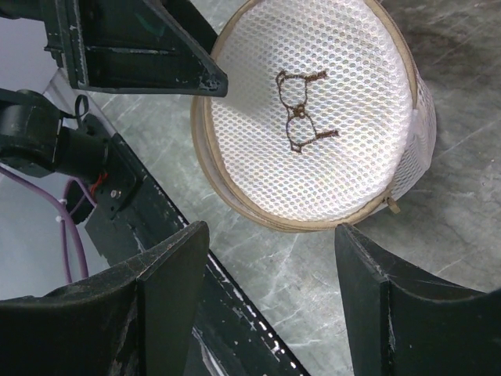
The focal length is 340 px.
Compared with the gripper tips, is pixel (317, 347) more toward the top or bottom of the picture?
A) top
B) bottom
B
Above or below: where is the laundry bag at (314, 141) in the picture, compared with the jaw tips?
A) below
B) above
B
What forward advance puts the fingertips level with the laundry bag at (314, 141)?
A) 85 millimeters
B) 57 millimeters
A
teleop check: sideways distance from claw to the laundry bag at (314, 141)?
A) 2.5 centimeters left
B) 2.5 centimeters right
B
